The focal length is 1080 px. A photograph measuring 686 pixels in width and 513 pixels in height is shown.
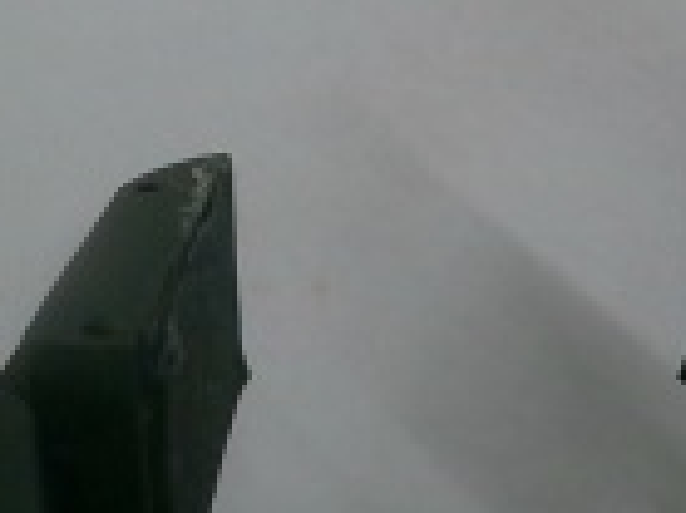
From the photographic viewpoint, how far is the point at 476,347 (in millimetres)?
133

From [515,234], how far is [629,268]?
15 mm

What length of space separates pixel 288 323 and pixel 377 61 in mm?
40

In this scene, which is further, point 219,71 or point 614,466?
point 219,71

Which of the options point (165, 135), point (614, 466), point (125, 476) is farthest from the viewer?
point (165, 135)

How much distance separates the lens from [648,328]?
0.130 m

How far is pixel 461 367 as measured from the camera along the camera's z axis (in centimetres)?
13.2

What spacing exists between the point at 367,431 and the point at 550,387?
0.023m

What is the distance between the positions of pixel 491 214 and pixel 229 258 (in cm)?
4.7

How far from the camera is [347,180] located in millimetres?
144

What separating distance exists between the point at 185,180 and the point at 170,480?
0.031 metres

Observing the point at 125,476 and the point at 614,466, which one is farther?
the point at 614,466

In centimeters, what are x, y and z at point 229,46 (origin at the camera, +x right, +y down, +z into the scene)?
(-1.6, -3.0, 15.5)

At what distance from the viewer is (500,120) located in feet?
0.472

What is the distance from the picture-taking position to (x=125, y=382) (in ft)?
0.243

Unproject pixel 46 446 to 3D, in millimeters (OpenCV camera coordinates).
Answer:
(-20, 13, 76)

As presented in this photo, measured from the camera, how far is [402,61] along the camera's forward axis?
0.149 metres

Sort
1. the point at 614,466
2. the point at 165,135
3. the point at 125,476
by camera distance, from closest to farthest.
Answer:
the point at 125,476
the point at 614,466
the point at 165,135

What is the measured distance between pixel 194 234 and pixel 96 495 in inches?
0.92

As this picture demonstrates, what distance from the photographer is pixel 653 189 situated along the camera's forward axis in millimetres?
137

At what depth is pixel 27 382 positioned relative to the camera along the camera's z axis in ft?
0.249

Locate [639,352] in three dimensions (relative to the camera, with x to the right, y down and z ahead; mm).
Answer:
(36, 12, 129)

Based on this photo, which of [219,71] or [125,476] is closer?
[125,476]
